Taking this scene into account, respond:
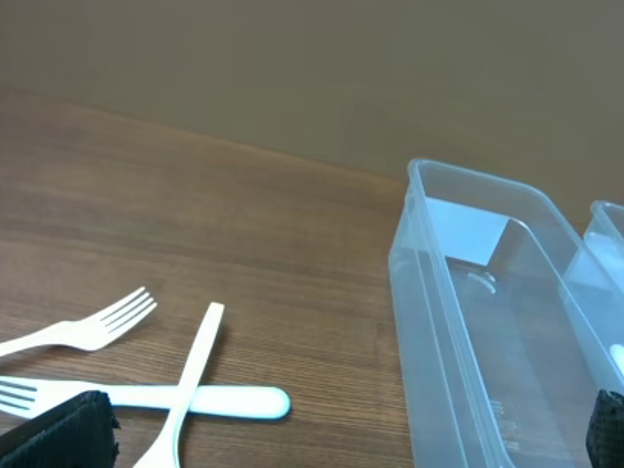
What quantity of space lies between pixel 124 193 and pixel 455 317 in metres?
0.332

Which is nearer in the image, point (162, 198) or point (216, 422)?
point (216, 422)

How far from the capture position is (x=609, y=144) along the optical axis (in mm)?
579

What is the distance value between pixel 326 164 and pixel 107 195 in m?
0.260

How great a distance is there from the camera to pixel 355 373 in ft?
1.104

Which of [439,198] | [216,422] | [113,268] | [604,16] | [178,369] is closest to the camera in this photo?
[216,422]

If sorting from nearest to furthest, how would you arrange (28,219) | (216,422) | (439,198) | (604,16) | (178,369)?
1. (216,422)
2. (178,369)
3. (28,219)
4. (439,198)
5. (604,16)

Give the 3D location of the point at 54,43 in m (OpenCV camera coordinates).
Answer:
(-0.277, -0.206, 0.562)

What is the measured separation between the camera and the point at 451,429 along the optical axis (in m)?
0.238

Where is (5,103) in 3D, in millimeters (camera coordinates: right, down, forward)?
(-323, -139, 554)

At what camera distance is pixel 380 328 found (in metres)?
0.382

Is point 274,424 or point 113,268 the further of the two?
point 113,268

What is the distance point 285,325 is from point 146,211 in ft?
0.560

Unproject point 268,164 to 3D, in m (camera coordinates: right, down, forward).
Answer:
(-0.048, -0.080, 0.578)

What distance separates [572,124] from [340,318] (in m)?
0.398

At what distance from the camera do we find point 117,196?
45.4 centimetres

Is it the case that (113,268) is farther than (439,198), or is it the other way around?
(439,198)

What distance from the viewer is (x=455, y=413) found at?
0.759 feet

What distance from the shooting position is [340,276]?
42.7 centimetres

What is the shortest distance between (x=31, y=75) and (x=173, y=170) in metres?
0.218

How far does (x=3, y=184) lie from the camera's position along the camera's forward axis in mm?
432

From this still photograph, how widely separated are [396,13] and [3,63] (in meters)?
0.435

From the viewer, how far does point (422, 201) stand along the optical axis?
0.365 m
